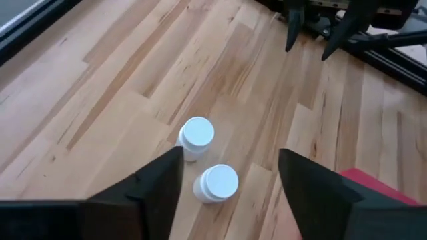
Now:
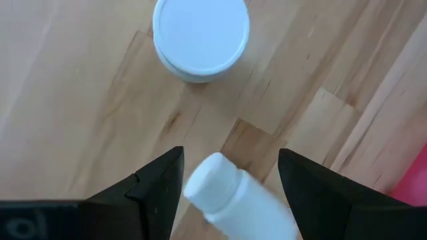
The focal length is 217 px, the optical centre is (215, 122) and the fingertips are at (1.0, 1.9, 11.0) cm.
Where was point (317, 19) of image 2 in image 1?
[249, 134]
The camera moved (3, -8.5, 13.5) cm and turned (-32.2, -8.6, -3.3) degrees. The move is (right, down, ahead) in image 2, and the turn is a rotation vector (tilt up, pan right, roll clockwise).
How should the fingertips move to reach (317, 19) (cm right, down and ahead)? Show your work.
In image 1: (249, 134)
Lens distortion: small, but there's too little parallax to triangulate reliably
Depth by eye: about 15.3 cm
Right of the camera: about 7.3 cm
Down from the camera: about -7.4 cm
Offset = (right, down, depth) - fingertips = (7.3, -7.4, 15.3) - (1.0, 1.9, 11.0) = (6.3, -9.3, 4.3) cm
Between the fingers? no
